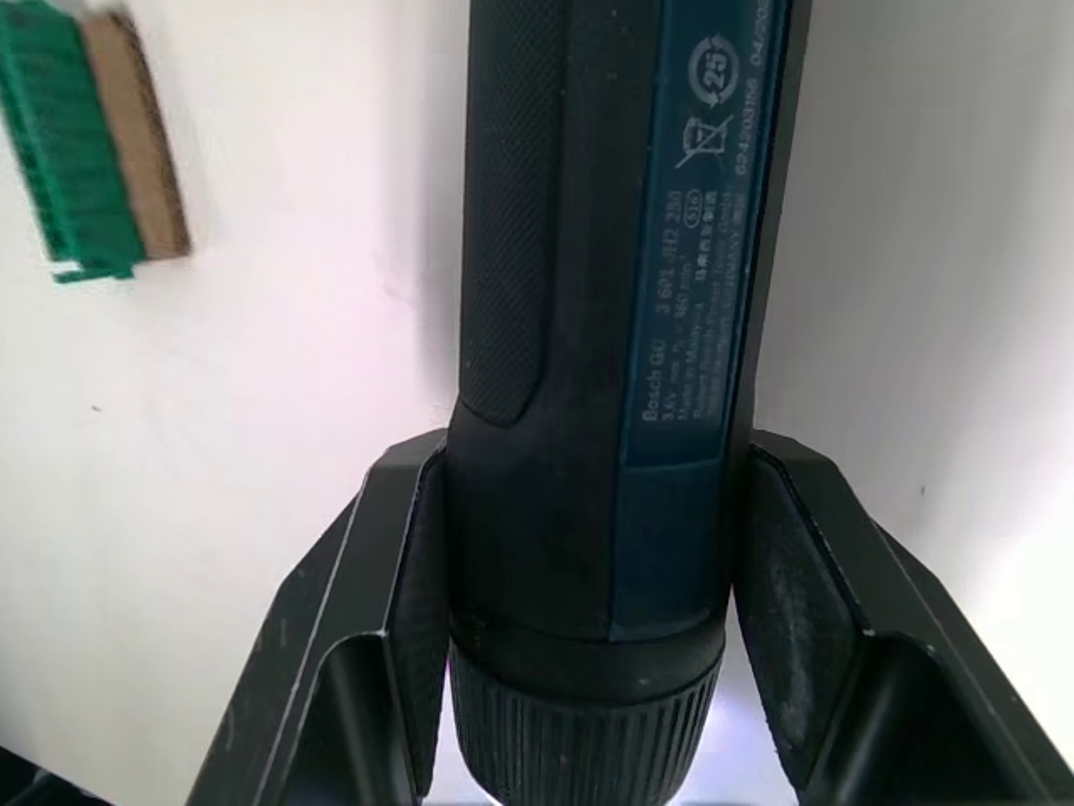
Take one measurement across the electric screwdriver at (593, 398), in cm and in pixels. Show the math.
Real span: about 3.3 cm
Endpoints: (460, 391), (751, 408)
Apparent span = sqrt((751 - 460)^2 + (408 - 391)^2) = 291 px
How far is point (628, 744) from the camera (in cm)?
8.0
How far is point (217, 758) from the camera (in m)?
0.052
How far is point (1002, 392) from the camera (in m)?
0.091
